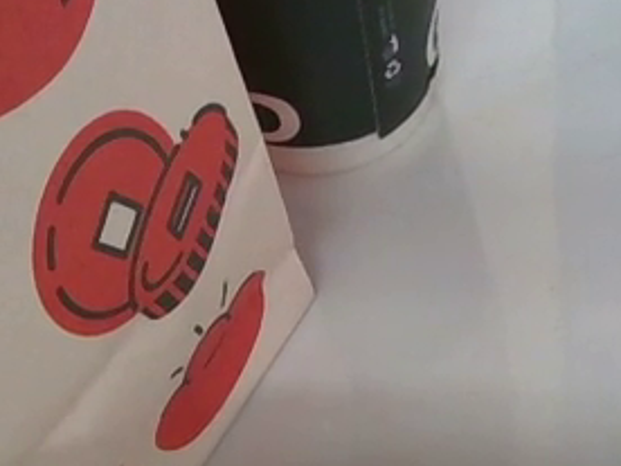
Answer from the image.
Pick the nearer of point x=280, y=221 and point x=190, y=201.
point x=190, y=201
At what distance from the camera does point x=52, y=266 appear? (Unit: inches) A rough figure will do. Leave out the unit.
5
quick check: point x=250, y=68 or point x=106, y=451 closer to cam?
point x=106, y=451
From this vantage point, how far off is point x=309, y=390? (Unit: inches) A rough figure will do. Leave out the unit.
8
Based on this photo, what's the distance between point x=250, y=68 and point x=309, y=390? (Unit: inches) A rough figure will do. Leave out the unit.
3
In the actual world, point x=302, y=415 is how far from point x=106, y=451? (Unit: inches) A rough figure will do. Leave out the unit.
2
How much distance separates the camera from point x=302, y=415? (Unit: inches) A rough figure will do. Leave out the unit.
8
